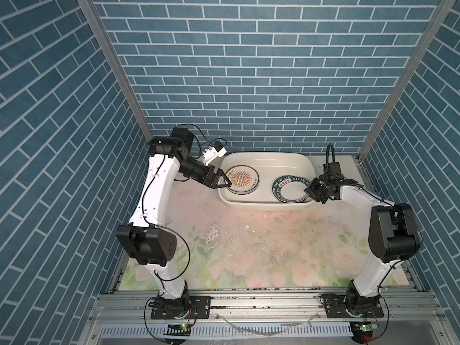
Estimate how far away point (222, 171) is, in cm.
66.2
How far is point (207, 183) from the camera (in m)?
0.648
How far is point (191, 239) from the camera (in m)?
0.922
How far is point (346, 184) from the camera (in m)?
0.668
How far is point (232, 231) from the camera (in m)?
0.947
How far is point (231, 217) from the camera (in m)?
0.988
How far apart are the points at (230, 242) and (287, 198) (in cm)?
32.7
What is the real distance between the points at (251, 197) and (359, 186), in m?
0.527
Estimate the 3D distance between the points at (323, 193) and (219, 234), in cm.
47.8
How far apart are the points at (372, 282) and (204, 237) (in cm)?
63.9
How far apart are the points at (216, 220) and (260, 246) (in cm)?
23.3
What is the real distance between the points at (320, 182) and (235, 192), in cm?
40.2
